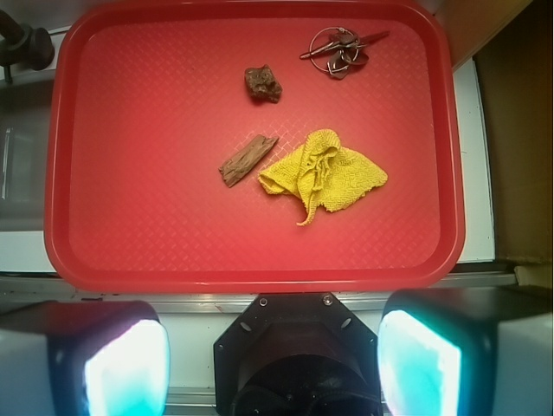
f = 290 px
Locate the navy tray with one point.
Not found.
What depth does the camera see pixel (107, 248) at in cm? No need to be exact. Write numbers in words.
Twenty-eight centimetres.
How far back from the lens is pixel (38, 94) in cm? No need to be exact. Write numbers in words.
Thirty centimetres.
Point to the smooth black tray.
Can't see any smooth black tray.
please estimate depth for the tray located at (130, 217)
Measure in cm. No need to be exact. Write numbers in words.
Twenty-eight centimetres.
